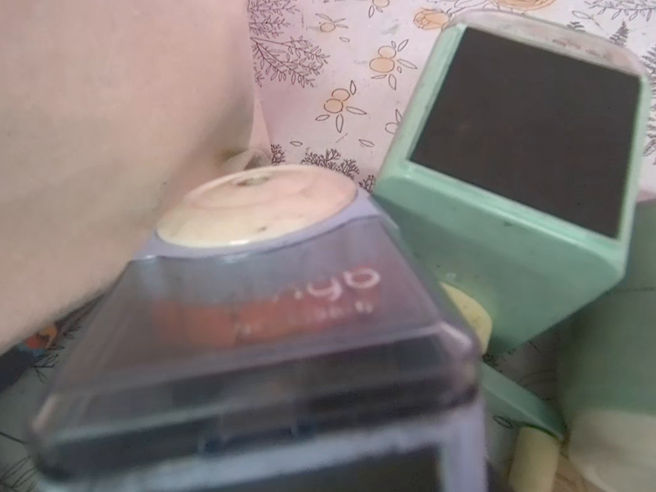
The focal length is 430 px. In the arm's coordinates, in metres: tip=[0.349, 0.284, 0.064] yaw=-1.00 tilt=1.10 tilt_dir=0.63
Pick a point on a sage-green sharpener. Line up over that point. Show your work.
Sage-green sharpener: at (509, 179)
Spot straight below the gripper: (308, 483)
Gap right in the image: about 0.051 m
Gap up in the image: about 0.048 m
Image right, in the arm's axes = (cos(yaw), sin(yaw)) = (cos(-1.00), sin(-1.00)) = (0.540, -0.841)
Image up, in the arm's axes = (-sin(yaw), cos(yaw)) = (0.841, 0.540)
Move = gap right * image right + gap up * image up = 0.051 * (0.540, -0.841) + 0.048 * (0.841, 0.540) = (0.068, -0.017) m
Goal = tip + move = (0.349, 0.284) + (0.068, -0.017) = (0.417, 0.267) m
Length of the move = sqrt(0.068^2 + (-0.017)^2) = 0.070 m
Lined up already (within 0.02 m)? 0.070 >= 0.02, so no
